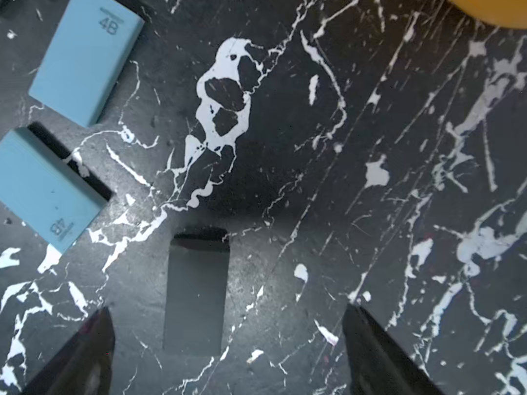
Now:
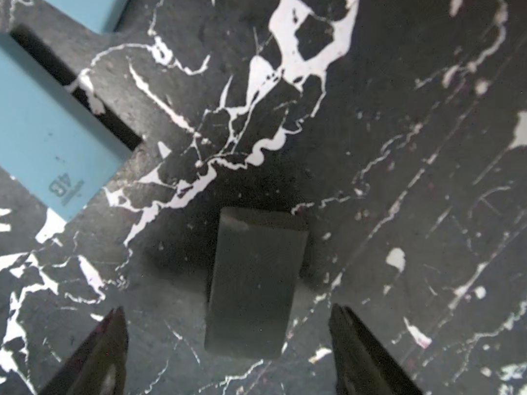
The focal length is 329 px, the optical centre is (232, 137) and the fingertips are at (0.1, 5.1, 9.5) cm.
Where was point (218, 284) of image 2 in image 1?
[171, 298]
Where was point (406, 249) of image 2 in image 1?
[307, 264]
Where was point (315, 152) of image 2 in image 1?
[234, 196]
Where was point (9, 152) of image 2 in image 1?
[23, 205]
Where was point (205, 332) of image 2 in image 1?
[164, 339]
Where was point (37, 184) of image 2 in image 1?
[41, 226]
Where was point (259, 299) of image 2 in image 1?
[200, 307]
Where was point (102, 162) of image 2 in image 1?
[86, 209]
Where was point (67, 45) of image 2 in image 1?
[65, 133]
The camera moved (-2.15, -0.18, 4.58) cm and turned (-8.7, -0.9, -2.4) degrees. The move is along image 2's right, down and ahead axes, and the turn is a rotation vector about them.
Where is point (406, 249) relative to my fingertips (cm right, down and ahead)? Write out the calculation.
Match in image 1: (307, 264)
Lens distortion: small
Without the rotation = (307, 264) rotated by (8.7, 0.9, 2.4) degrees = (305, 213)
Shift in x = 305 − 406 = -101 px
Pixels from centre = 305 − 232 = 73 px
Depth = (focal length × move right − pixels from centre × move ahead) ÷ shift = (329 × (-2.15) − 73 × 4.58) ÷ (-101) = (-707.35 − 334.34) ÷ (-101) = -1041.69 ÷ (-101) = 10.3 cm
Right of the camera ≈ 5.5 cm
Down from the camera ≈ 3.3 cm
Offset = (right, down, depth) − fingertips = (5.5, 3.3, 10.3) − (0.1, 5.1, 9.5) = (5.4, -1.8, 0.8) cm
Between the fingers? no
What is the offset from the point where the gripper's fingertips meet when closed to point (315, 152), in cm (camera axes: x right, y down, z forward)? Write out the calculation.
Match in image 1: (234, 196)
Lens distortion: small
Without the rotation = (234, 196) rotated by (8.7, 0.9, 2.4) degrees = (238, 146)
Shift in x = 238 − 315 = -77 px
Pixels from centre = 238 − 232 = 6 px
Depth = (focal length × move right − pixels from centre × move ahead) ÷ shift = (329 × (-2.15) − 6 × 4.58) ÷ (-77) = (-707.35 − 27.48) ÷ (-77) = -734.83 ÷ (-77) = 9.5 cm
Right of the camera = (x − centre x) × depth ÷ focal length = (315 − 232) × 9.5 ÷ 329 = 2.4 cm
Down from the camera = (y − centre y) × depth ÷ focal length = (152 − 137) × 9.5 ÷ 329 = 0.4 cm
Offset = (right, down, depth) − fingertips = (2.4, 0.4, 9.5) − (0.1, 5.1, 9.5) = (2.3, -4.7, 0.0) cm
Between the fingers? no
